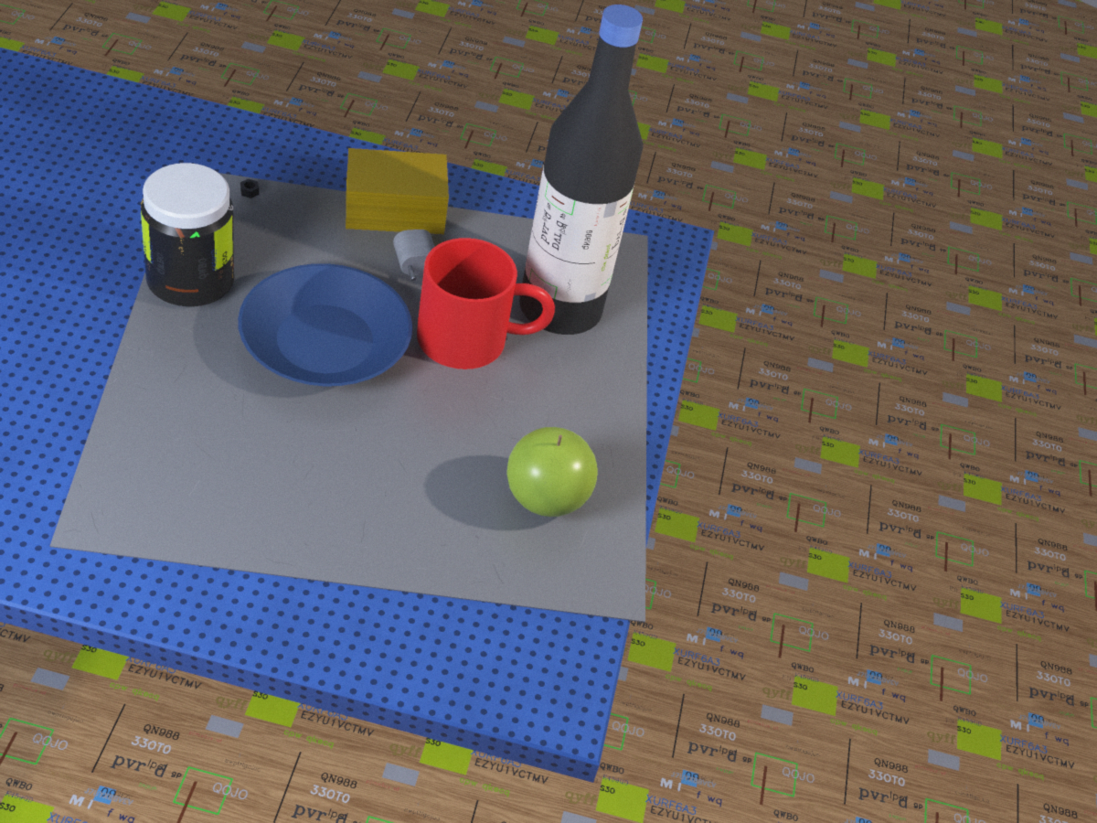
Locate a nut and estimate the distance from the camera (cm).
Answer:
(250, 188), 134.7 cm

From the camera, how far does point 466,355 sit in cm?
123.4

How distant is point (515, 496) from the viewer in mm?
1135

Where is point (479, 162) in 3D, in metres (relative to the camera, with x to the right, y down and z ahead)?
(-0.123, -0.442, 2.607)

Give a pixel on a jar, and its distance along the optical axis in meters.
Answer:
(187, 234), 1.183 meters

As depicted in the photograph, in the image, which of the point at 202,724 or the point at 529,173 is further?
the point at 529,173

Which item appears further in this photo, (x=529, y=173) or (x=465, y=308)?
(x=529, y=173)

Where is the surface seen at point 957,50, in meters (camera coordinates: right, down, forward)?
(0.860, -0.758, 3.087)

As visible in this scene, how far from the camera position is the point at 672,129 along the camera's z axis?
108.50 inches

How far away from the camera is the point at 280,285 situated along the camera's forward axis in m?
1.26

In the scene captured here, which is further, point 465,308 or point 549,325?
point 549,325

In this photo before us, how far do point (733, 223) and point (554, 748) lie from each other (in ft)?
5.60

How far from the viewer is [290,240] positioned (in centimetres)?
132.2

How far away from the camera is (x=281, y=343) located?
1.23 metres

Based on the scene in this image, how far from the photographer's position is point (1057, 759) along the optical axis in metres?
1.95

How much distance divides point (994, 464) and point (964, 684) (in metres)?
0.43

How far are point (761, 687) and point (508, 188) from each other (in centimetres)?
85.8

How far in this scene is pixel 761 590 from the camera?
6.780 feet

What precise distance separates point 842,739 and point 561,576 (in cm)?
93.9
